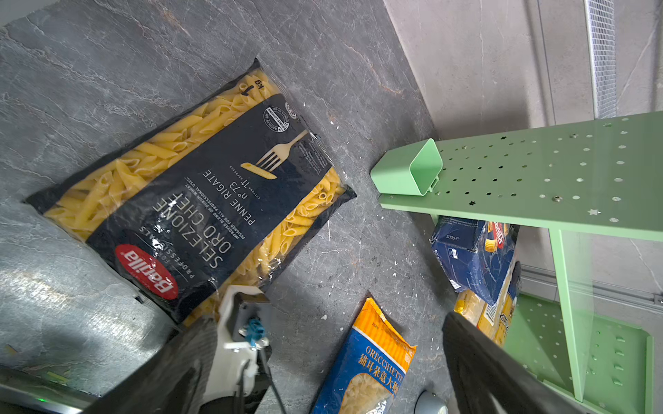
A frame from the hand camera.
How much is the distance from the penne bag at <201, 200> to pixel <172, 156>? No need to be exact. ~0.05 metres
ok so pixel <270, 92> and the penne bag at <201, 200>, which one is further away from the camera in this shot pixel <270, 92>
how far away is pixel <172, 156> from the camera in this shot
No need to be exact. ~0.22 metres
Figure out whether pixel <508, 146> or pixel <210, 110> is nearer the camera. pixel <210, 110>
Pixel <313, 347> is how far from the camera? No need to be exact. ~0.40 metres
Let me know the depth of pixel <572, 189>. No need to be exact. ~0.28 metres
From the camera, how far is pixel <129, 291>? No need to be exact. ~0.25 metres
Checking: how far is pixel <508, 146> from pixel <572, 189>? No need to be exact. ~0.13 metres
